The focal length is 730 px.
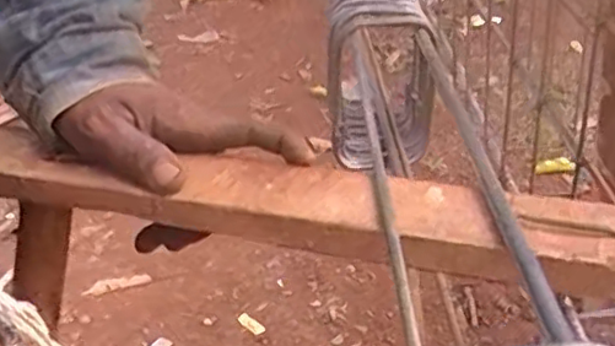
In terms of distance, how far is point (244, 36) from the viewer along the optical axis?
209.0 centimetres

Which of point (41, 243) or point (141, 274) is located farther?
point (141, 274)

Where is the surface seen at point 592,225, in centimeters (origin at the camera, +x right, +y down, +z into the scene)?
(13.7, 2.5, 33.8)

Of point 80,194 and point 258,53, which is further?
point 258,53

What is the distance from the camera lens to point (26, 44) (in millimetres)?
430

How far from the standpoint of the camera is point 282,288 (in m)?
1.065

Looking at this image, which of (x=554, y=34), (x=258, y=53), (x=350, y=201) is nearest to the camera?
(x=350, y=201)

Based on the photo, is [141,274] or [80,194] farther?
[141,274]

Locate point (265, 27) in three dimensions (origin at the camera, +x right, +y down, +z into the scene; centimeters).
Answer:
(-11.0, -40.7, 215.6)

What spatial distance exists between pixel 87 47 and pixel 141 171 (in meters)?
0.082

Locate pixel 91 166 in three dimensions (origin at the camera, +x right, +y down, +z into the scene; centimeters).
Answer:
(-11.1, -0.3, 40.8)

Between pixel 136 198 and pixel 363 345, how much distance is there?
600 mm

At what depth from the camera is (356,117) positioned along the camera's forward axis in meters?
0.738

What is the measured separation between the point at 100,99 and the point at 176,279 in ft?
2.357

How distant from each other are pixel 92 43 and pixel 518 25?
47.25 inches

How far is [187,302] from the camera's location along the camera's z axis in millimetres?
1047

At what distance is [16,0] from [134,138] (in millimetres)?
120

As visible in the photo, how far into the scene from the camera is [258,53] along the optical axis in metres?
1.974

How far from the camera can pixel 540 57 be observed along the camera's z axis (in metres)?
1.474

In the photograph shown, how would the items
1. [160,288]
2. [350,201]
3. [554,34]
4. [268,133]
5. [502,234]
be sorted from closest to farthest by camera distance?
[502,234]
[350,201]
[268,133]
[160,288]
[554,34]

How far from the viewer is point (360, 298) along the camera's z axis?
1.032 m

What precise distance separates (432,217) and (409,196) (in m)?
0.022

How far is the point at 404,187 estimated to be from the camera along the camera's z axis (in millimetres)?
379
